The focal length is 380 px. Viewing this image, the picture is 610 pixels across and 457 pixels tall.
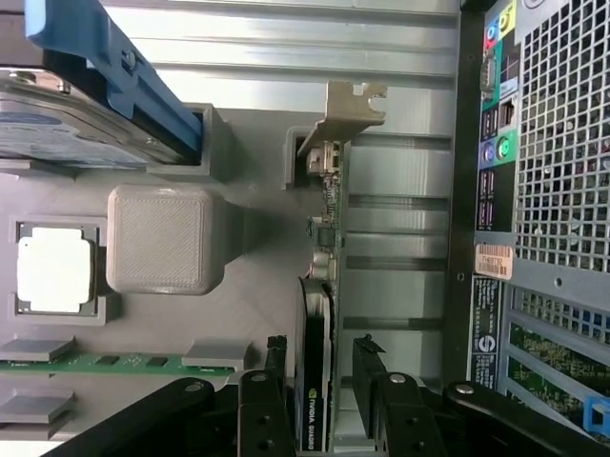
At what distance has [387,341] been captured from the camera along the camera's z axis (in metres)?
0.25

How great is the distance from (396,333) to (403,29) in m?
0.20

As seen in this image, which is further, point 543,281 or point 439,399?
point 543,281

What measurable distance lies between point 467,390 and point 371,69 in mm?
206

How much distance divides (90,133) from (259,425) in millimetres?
118

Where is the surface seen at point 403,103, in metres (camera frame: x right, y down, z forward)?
(0.064, -0.084, 0.242)

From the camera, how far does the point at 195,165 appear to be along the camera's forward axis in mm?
198

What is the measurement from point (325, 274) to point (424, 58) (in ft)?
0.55

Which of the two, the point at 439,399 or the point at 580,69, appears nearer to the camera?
the point at 439,399

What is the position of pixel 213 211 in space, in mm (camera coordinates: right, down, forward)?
(-24, -6, 98)

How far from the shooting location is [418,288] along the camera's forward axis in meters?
0.25

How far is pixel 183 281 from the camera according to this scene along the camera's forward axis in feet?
0.32

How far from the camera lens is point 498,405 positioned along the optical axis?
0.295 ft

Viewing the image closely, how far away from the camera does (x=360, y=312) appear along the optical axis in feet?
0.81

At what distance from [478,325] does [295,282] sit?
0.12 meters

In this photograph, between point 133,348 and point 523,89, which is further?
point 133,348

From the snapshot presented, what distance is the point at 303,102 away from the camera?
0.790 feet

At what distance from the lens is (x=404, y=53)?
9.49 inches

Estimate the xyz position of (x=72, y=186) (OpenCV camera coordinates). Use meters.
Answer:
(-0.143, -0.029, 0.230)

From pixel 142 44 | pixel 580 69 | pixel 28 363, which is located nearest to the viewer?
pixel 580 69

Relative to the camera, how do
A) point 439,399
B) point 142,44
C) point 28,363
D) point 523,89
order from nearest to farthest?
1. point 439,399
2. point 523,89
3. point 28,363
4. point 142,44

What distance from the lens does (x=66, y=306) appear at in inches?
8.67
